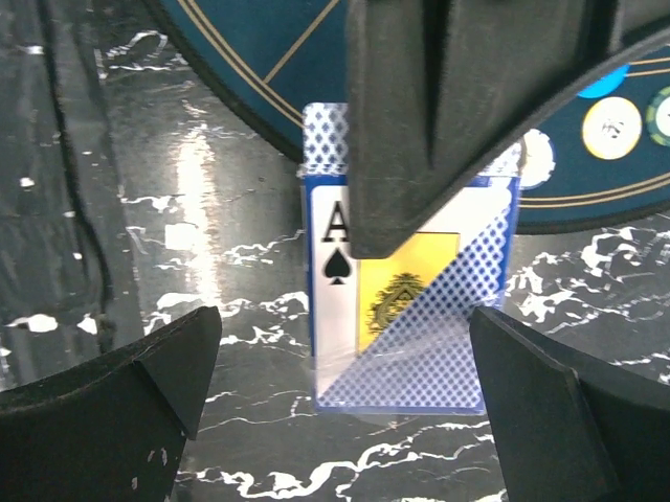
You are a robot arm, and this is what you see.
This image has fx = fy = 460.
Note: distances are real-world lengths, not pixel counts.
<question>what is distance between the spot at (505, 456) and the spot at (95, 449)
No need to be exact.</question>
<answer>Close to 0.09 meters.</answer>
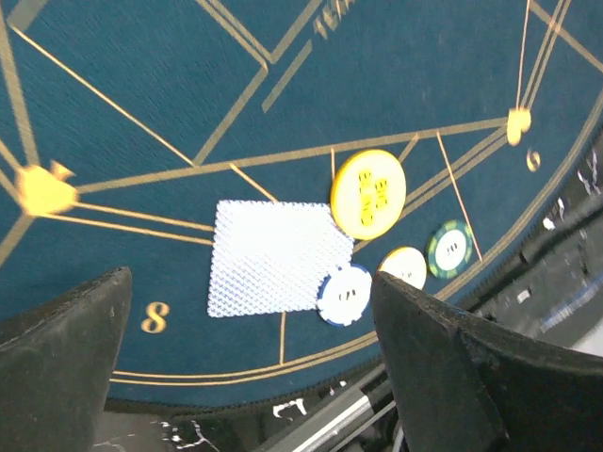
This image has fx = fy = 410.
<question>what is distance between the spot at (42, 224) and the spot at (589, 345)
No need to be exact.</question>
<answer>Close to 0.49 meters.</answer>
